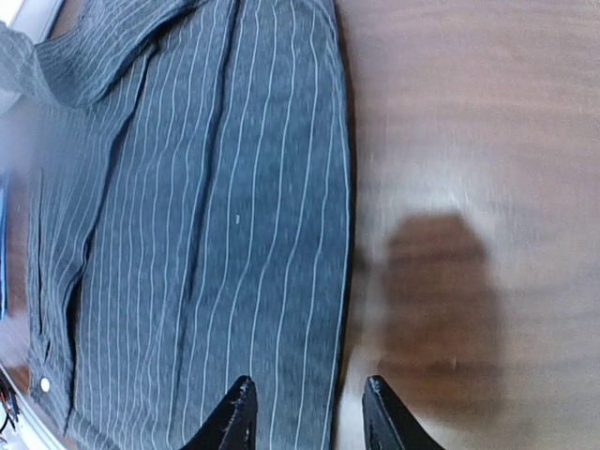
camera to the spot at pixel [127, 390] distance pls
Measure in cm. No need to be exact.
I'd say 17 centimetres.
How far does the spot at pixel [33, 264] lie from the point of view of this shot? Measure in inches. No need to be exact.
The spot at pixel [33, 264] sits about 10 inches away.
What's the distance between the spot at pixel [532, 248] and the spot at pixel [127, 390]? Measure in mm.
I'd say 234 millimetres.
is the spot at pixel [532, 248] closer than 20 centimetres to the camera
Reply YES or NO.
YES
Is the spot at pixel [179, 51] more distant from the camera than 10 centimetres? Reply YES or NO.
YES
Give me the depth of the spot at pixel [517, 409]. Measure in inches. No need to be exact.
About 3 inches.
